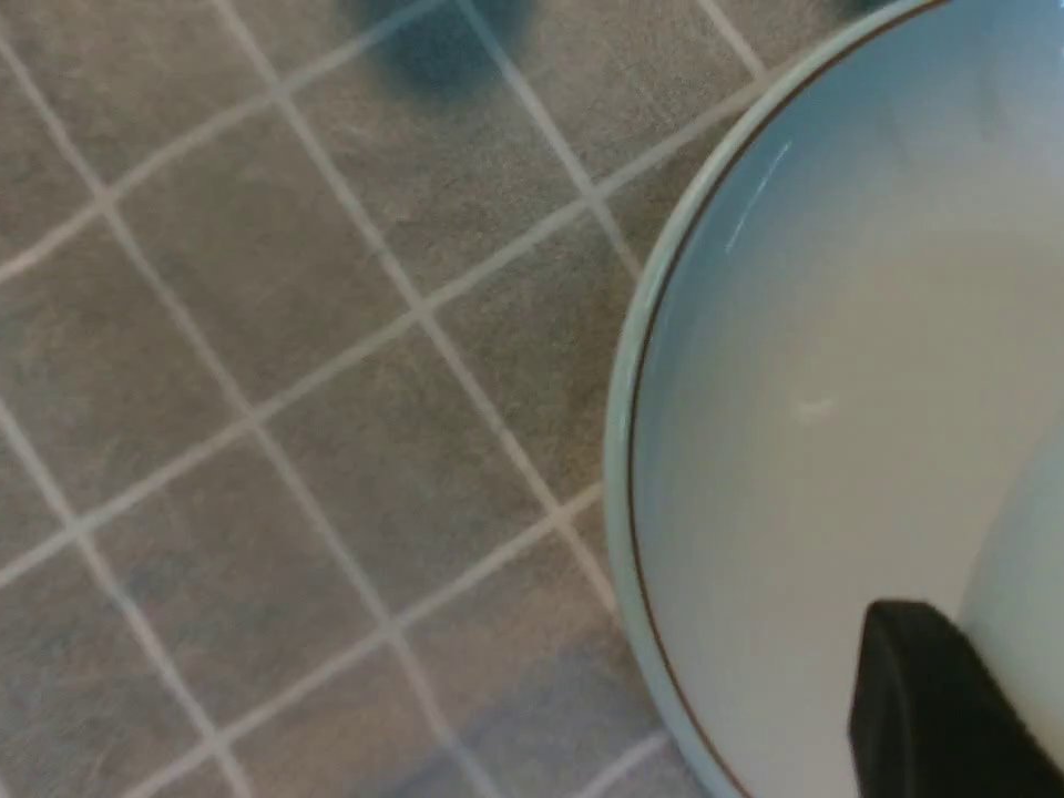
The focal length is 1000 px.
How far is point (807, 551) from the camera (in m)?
0.189
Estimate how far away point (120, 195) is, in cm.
18.9
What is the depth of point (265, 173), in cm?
19.0
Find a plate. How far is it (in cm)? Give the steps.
Pixel: (984, 190)
Edge pixels: (699, 176), (1043, 435)
Size in the image = sqrt((1043 - 699)^2 + (435 - 176)^2) = 431 px
Actual size: about 8.2 cm
Depth = focal length * actual size / size in the image = 1000 * 8.2 / 431 = 19.0 cm
